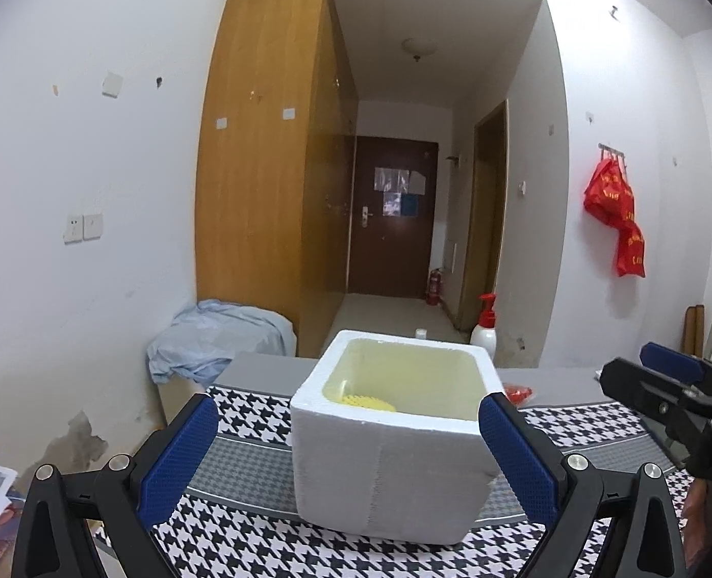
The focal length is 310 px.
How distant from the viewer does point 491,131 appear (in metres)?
2.381

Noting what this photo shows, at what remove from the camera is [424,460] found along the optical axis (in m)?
0.210

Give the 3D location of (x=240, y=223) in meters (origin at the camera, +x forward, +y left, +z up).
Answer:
(1.466, 0.571, 0.330)

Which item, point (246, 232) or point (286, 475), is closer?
point (286, 475)

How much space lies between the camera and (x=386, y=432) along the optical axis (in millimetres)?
209

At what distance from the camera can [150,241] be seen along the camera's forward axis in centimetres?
112.6

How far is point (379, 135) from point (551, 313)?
3.175 m

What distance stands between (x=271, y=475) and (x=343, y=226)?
3016 millimetres

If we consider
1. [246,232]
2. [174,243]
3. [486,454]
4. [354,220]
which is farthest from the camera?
[354,220]

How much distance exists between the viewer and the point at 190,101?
1.202 meters

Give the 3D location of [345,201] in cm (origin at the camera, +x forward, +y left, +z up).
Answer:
(314.5, 10.9, 90.5)

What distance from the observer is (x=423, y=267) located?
13.144 ft

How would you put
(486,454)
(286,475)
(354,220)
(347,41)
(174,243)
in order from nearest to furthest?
(486,454)
(286,475)
(174,243)
(347,41)
(354,220)

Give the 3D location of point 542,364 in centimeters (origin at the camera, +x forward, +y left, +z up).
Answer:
(140.6, -98.5, -38.3)

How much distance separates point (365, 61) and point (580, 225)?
246.2 cm

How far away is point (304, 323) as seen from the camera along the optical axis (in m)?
1.701

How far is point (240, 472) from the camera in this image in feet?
1.054

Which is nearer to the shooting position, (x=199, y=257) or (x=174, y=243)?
(x=174, y=243)

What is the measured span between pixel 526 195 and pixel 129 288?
214.6 centimetres

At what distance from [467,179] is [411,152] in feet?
3.500

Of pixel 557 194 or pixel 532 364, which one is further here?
pixel 532 364

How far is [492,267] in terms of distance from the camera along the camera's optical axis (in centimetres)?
241.2

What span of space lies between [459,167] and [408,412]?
3419 millimetres
